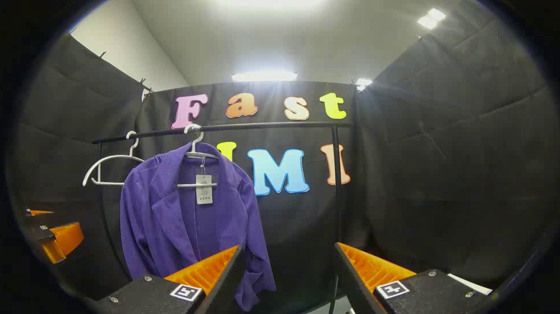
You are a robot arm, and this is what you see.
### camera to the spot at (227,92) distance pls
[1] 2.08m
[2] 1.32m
2

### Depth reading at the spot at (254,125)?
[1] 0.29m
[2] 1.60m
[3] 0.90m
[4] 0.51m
4

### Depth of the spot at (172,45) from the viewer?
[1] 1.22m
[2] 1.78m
2

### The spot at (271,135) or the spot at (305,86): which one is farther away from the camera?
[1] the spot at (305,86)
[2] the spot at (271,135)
1

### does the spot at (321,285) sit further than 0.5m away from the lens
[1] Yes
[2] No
1

